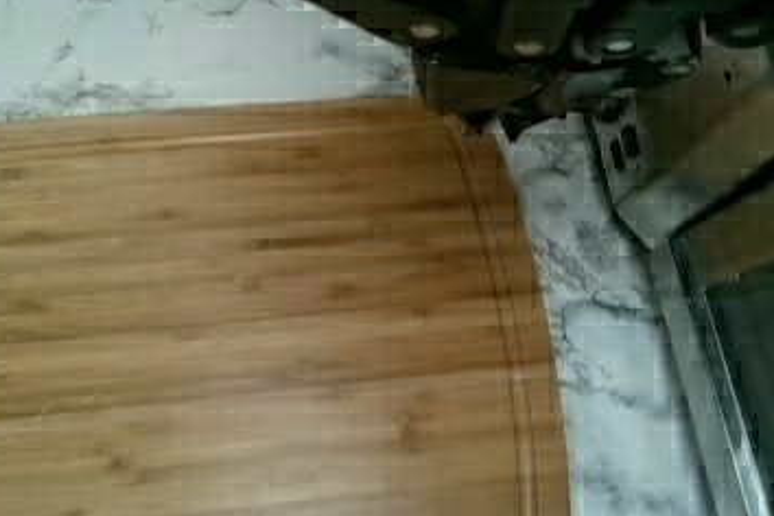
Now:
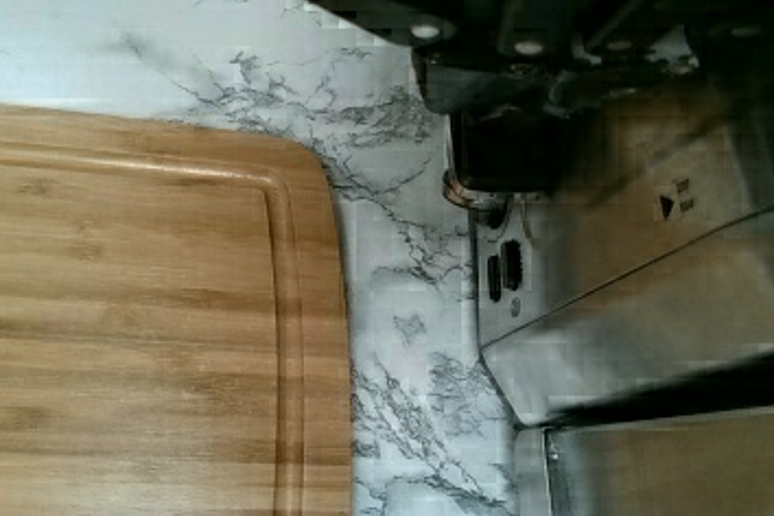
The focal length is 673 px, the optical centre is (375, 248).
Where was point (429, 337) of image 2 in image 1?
[571, 212]
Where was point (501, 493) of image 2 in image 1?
[640, 303]
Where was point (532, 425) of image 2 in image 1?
[656, 247]
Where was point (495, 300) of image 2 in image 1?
[620, 169]
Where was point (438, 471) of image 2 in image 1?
[594, 295]
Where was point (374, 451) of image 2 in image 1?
[549, 289]
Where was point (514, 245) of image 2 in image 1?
[630, 129]
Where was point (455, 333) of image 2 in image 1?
[588, 206]
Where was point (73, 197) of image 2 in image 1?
[330, 155]
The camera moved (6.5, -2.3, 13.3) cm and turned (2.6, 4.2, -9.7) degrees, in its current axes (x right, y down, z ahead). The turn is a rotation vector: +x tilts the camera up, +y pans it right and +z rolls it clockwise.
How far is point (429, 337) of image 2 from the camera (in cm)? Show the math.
In image 1: (571, 212)
Lens distortion: small
Corrected for the turn = (571, 212) rotated by (-2.6, -4.2, 9.7) degrees = (519, 272)
Disparity in x = 519 − 429 = 90 px
Pixels from centre = 519 − 375 = 144 px
Depth = (focal length × move right − pixels from centre × move ahead) / disparity = (673 × 6.5 − 144 × 13.3) / 90 = (4374.5 − 1915.2) / 90 = 2459.3 / 90 = 27.3 cm
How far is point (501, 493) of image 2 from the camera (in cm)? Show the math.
In image 1: (640, 303)
Lens distortion: small
Corrected for the turn = (640, 303) rotated by (-2.6, -4.2, 9.7) degrees = (571, 371)
Disparity in y = 371 − 493 = -122 px
Pixels from centre = 371 − 248 = 123 px
Depth = (focal length × move down − pixels from centre × move ahead) / disparity = (673 × (-2.3) − 123 × 13.3) / (-122) = (-1547.9 − 1635.9) / (-122) = -3183.8 / (-122) = 26.1 cm
